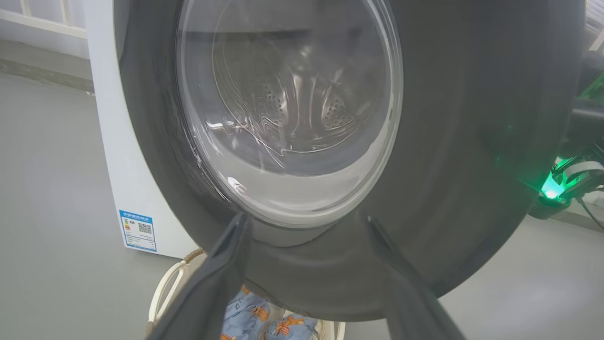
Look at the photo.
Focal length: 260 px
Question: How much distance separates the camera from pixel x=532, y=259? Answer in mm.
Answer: 951 millimetres

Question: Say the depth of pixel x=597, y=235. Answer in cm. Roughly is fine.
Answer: 126 centimetres

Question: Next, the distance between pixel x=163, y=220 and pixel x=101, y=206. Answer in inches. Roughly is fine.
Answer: 11 inches

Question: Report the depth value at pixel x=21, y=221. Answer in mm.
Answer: 586 millimetres

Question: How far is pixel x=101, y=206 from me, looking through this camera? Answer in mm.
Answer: 682 millimetres

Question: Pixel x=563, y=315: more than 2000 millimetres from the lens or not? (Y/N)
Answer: N

